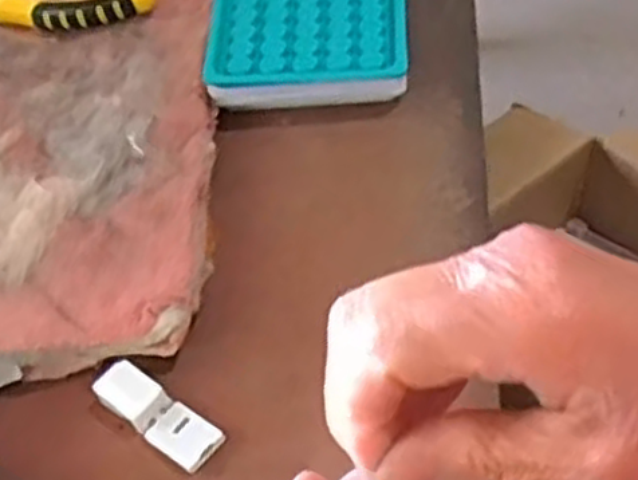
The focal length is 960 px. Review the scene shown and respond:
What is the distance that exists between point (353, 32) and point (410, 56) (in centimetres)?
3.0

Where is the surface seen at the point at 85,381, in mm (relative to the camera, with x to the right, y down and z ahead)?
(-96, 58, 399)

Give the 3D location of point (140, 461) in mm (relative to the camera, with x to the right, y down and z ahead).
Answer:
(-69, 86, 375)

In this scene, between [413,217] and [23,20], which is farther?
[23,20]

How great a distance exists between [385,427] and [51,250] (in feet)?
0.795

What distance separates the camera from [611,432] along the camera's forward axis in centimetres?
22.2

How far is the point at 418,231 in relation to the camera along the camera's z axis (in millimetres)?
427

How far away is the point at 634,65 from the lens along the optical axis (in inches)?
57.03

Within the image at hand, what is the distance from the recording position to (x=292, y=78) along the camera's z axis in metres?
0.460

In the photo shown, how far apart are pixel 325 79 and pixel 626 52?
1119 millimetres

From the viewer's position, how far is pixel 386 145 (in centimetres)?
45.9

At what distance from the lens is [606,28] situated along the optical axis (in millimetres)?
1462

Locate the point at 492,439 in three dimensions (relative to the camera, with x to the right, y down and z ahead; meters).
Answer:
(0.042, 0.048, 0.227)

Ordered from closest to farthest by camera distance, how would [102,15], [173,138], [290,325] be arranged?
[290,325] < [173,138] < [102,15]

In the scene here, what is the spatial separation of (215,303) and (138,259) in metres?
0.037

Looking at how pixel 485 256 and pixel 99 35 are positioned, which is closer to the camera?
pixel 485 256

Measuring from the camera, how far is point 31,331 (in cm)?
39.3

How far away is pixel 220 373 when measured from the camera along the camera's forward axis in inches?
15.41

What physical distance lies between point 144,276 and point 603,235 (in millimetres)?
984

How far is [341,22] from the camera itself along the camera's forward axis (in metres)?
0.479

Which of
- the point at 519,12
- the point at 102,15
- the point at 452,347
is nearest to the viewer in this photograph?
the point at 452,347

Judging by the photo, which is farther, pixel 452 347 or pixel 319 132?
pixel 319 132

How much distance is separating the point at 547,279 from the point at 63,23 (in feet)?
1.207
